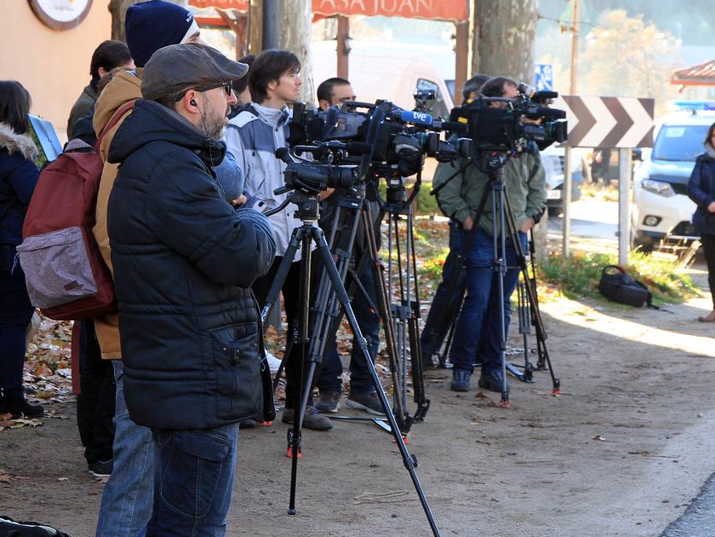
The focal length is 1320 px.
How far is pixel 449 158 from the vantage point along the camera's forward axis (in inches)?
286

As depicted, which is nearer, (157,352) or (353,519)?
(157,352)

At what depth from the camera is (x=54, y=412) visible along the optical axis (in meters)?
7.94

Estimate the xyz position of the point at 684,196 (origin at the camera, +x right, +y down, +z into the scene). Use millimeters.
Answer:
(4346, -955, 17497)

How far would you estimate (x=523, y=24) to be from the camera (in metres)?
14.4

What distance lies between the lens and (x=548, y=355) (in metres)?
9.67

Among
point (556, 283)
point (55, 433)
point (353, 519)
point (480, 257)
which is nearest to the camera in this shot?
point (353, 519)

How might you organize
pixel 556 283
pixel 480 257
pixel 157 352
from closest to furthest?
1. pixel 157 352
2. pixel 480 257
3. pixel 556 283

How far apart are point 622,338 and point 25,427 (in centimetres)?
611

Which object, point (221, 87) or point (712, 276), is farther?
point (712, 276)

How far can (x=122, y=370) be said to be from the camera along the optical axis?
436cm

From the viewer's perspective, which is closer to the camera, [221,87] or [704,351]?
[221,87]

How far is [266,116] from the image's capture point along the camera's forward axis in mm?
7117

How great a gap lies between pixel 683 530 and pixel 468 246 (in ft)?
11.1

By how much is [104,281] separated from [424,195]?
1775cm

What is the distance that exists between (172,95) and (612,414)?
218 inches

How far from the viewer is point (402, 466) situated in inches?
282

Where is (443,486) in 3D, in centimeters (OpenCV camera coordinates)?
(44, 111, 679)

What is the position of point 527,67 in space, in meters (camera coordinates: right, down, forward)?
(1.87, -2.21, 14.51)

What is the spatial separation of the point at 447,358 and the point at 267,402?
5969mm

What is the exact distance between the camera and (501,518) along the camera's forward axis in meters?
6.22

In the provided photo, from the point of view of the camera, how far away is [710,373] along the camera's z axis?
10172 mm

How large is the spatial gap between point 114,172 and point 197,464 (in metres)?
1.07
